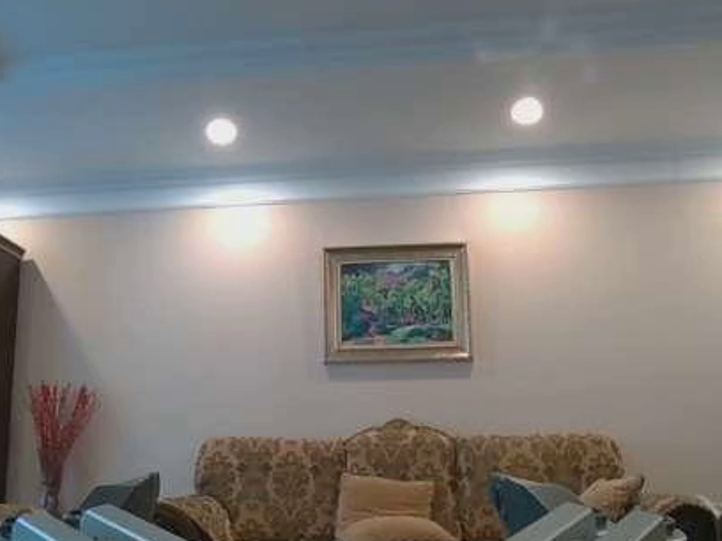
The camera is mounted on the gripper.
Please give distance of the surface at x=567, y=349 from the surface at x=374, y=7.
2.03 m
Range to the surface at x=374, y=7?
3.05 m
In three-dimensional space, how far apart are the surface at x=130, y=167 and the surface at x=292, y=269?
1.17 m
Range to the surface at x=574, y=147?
4.17 m
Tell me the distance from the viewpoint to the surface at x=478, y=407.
3.78 m
